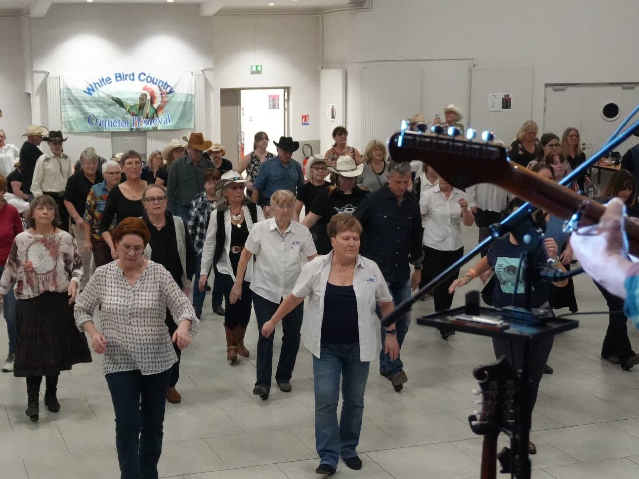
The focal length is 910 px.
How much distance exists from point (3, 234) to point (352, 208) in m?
2.96

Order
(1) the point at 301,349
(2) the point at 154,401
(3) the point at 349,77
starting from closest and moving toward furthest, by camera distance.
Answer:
(2) the point at 154,401, (1) the point at 301,349, (3) the point at 349,77

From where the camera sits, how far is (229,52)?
1695 centimetres

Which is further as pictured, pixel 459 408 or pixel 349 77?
pixel 349 77

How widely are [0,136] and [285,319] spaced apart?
829cm

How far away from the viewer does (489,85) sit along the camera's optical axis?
602 inches

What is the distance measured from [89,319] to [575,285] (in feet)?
23.6

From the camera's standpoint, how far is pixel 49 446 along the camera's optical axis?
585 cm

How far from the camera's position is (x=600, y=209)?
5.32 feet

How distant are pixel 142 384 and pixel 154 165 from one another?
7.26m

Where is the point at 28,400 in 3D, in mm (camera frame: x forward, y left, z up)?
(6314, 2025, -1121)

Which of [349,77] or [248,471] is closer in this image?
[248,471]

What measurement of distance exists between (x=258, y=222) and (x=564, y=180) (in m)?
5.11

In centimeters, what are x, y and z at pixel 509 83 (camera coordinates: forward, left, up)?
(1528, -316, 259)

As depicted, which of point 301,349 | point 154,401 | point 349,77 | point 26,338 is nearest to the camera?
point 154,401

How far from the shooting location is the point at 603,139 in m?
15.5

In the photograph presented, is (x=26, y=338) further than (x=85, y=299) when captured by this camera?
Yes

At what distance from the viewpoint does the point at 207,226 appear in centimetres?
824

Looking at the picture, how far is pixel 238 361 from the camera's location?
770cm

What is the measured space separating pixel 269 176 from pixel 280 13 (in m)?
7.49

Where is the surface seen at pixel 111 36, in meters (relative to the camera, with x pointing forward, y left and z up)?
(15.62, 3.57, 3.48)

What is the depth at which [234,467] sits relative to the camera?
5547 millimetres

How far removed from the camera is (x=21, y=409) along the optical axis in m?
6.52
